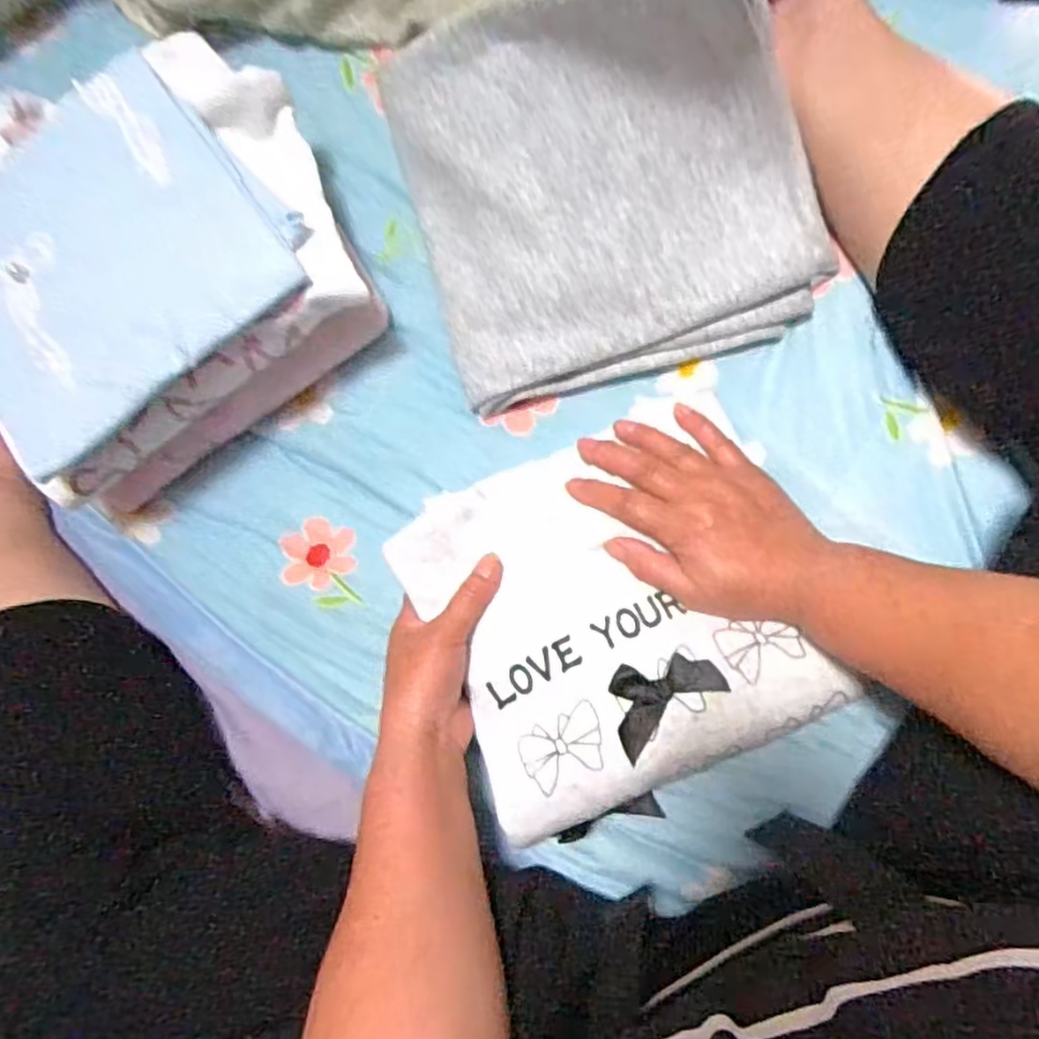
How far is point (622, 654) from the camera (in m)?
0.413
